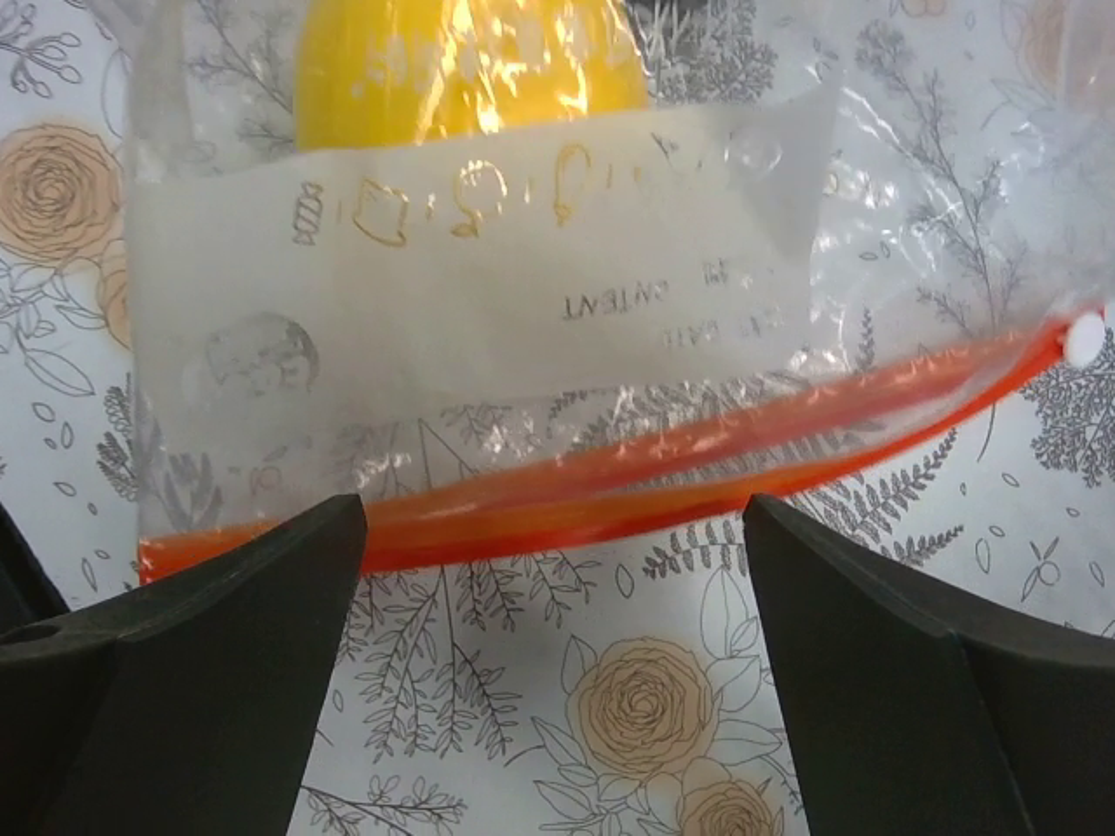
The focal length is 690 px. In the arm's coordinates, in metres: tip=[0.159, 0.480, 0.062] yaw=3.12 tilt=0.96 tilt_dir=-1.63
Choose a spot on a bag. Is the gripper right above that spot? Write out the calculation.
Bag: at (540, 274)
Going straight down, the gripper lands at: (546, 508)
Error right in the image ≈ -0.002 m
Error up in the image ≈ 0.059 m
Image right, in the arm's axes = (cos(yaw), sin(yaw)) = (cos(3.12), sin(3.12)) = (-1.000, 0.022)
Image up, in the arm's axes = (-sin(yaw), cos(yaw)) = (-0.022, -1.000)
Move = error right * image right + error up * image up = -0.002 * (-1.000, 0.022) + 0.059 * (-0.022, -1.000) = (0.001, -0.059) m
Target = tip + move = (0.159, 0.480) + (0.001, -0.059) = (0.160, 0.421) m
Distance to move = sqrt(0.001^2 + (-0.059)^2) = 0.059 m
Lined up (within 0.02 m)? 0.059 >= 0.02, so no
